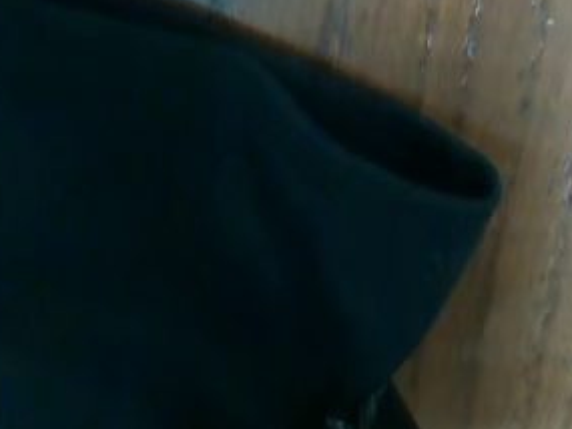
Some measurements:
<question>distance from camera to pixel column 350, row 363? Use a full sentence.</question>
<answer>From the lens, pixel column 350, row 363 is about 0.091 m away.</answer>
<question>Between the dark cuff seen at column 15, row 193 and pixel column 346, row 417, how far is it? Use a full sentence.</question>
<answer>The direct distance between pixel column 346, row 417 and the dark cuff seen at column 15, row 193 works out to 0.056 m.</answer>
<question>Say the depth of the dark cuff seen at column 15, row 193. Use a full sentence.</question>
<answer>The dark cuff seen at column 15, row 193 is at a depth of 0.096 m.</answer>
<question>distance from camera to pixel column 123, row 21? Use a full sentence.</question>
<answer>The range from the camera to pixel column 123, row 21 is 0.084 m.</answer>
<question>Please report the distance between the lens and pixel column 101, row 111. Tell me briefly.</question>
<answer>The depth of pixel column 101, row 111 is 0.089 m.</answer>
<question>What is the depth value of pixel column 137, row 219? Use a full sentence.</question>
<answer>Along the camera's viewing axis, pixel column 137, row 219 is 0.093 m out.</answer>
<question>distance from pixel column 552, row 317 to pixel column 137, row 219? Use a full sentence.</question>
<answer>A straight line from pixel column 552, row 317 to pixel column 137, row 219 would be 0.058 m long.</answer>
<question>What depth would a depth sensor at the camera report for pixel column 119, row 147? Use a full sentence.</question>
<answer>The estimated depth of pixel column 119, row 147 from the camera is 0.090 m.</answer>
